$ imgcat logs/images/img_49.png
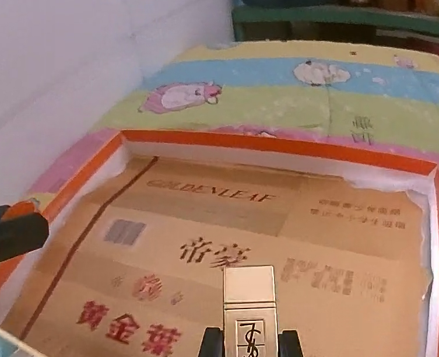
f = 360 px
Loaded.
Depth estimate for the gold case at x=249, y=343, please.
106 millimeters.
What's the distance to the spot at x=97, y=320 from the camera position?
217 millimeters.
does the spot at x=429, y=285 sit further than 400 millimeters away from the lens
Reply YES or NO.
NO.
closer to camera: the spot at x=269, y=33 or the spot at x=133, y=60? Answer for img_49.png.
The spot at x=133, y=60.
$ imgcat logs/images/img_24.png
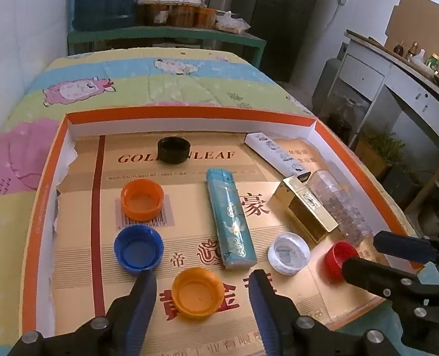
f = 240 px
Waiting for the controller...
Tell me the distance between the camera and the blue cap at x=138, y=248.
137 millimeters.
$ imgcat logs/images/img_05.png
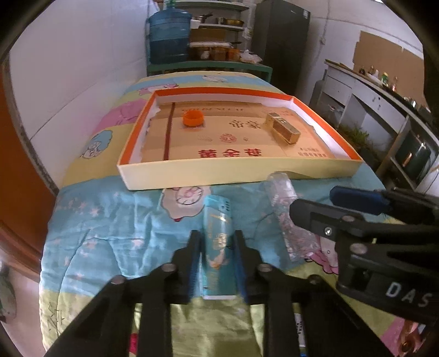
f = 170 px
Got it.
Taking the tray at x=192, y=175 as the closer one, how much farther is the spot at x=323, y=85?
913 millimeters.
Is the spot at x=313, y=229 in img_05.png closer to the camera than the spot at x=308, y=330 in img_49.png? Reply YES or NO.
YES.
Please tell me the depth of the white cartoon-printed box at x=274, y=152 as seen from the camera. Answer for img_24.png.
248 millimeters.
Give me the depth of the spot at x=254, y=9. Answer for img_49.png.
966 millimeters.
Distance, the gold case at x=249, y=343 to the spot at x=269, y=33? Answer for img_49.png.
1360 millimeters.
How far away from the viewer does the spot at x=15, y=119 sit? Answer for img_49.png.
369 millimeters.
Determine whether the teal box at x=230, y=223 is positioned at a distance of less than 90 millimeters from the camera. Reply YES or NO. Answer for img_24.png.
NO.
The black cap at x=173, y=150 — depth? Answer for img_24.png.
216 millimeters.
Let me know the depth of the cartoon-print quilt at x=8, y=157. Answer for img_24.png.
186 millimeters.
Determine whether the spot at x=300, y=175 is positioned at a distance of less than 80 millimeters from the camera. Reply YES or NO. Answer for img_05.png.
NO.
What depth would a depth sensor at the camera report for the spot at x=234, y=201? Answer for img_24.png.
180 millimeters.
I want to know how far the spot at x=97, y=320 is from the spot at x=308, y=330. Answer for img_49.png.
137 millimeters.
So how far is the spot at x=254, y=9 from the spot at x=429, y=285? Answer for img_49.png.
957 millimeters.
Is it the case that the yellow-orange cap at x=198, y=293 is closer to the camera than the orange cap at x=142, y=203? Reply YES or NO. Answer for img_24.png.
YES.
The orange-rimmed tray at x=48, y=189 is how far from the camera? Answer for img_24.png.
143 millimeters.
